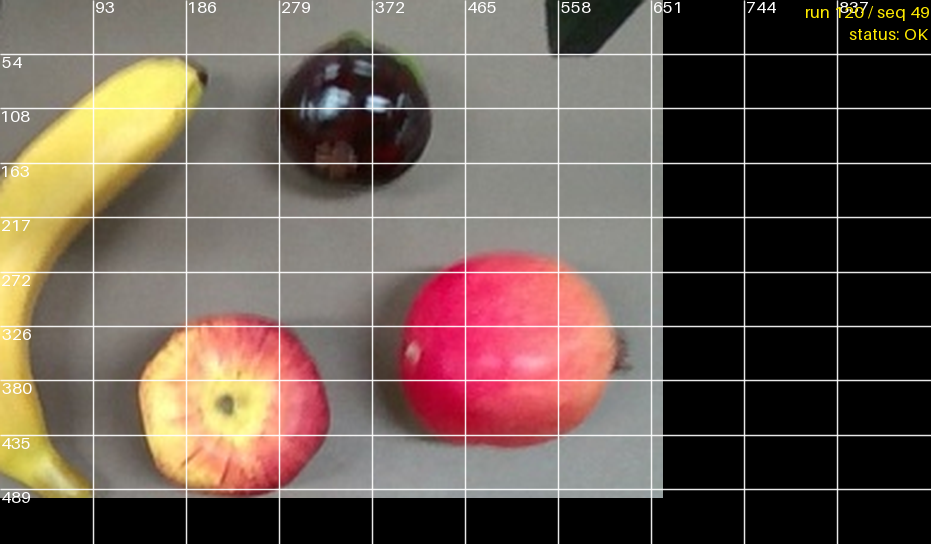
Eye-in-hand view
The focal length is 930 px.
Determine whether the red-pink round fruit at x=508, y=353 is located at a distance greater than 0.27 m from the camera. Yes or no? yes
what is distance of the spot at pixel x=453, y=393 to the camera 0.346 m, roughly.
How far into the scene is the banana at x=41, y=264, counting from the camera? 0.361 m.
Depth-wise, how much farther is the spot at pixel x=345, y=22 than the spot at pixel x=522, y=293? Estimated 0.085 m.
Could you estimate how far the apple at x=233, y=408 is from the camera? That's 0.327 m.
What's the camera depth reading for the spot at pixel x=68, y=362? I'd say 0.383 m.
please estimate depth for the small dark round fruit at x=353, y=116 Somewhere near 0.370 m.
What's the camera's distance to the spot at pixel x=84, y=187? 0.367 m, roughly.
